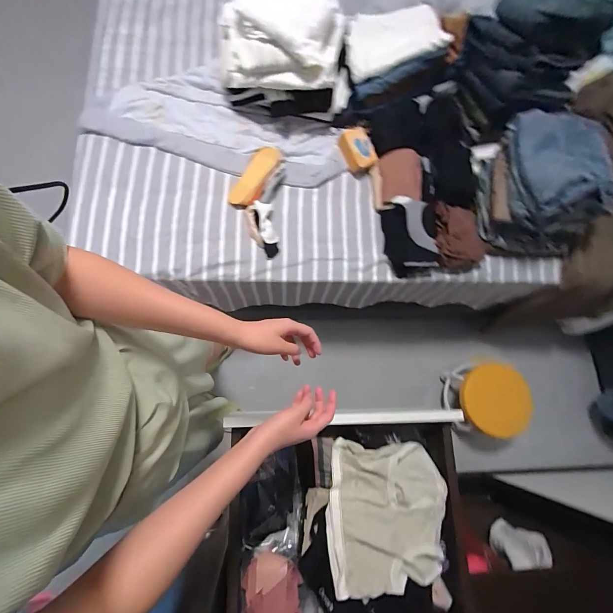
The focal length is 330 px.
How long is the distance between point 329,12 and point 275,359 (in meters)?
1.08

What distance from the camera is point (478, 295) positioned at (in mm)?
1134

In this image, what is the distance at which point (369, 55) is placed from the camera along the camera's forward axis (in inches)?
37.61

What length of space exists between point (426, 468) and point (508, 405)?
2.258 ft

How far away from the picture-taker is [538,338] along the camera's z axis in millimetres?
1504

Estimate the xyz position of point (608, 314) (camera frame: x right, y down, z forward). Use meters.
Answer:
(1.093, 0.031, 1.218)

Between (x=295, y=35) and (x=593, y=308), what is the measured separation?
1.31m

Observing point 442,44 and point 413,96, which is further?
point 413,96

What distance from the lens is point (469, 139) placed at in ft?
3.40

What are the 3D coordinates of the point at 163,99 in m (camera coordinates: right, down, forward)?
(-0.440, -0.629, 0.997)

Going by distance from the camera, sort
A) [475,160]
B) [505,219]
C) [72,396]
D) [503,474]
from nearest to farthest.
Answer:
[72,396] → [505,219] → [475,160] → [503,474]

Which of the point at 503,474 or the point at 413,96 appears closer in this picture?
the point at 413,96

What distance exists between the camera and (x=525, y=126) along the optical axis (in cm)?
85.4

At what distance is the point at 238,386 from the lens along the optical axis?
4.114 ft

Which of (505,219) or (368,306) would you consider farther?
(368,306)

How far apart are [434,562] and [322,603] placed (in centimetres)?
22.2

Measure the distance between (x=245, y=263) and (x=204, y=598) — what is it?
737 millimetres

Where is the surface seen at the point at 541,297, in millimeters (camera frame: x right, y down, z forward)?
(778, -26, 1111)

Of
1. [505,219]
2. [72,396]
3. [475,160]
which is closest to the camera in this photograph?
[72,396]

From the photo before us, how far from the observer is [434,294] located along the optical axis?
107.9cm

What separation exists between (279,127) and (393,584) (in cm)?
115.5

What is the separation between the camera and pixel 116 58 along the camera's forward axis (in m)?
1.07

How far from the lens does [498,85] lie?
2.975 feet
